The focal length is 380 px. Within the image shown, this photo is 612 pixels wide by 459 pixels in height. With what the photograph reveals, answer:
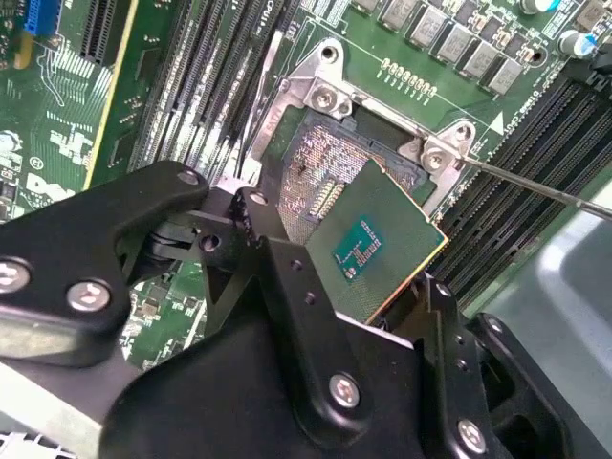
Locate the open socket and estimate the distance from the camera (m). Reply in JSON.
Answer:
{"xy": [315, 158], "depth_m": 0.142}

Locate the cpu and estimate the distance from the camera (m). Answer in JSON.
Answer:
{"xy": [383, 239], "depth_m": 0.124}

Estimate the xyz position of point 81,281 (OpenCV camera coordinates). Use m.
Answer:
(-0.036, 0.009, 0.061)

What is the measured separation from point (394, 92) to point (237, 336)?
0.103 metres

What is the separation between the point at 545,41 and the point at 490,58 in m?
0.022

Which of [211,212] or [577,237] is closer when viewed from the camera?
[211,212]

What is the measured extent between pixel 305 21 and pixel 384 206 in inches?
2.60

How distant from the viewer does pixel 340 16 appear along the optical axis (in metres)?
0.122

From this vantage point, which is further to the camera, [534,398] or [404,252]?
[404,252]

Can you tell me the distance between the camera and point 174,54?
127 millimetres

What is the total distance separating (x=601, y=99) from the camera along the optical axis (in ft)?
0.426

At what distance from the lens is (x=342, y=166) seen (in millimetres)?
143

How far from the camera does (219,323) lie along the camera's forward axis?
0.097m

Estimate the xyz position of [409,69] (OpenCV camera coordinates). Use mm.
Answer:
(36, -54, 130)

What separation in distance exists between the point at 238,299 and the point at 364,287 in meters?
0.048

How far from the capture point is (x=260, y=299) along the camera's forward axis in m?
0.091

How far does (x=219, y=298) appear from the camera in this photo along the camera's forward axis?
103 mm

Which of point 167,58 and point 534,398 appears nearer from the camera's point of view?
point 534,398

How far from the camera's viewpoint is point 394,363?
8.3 cm
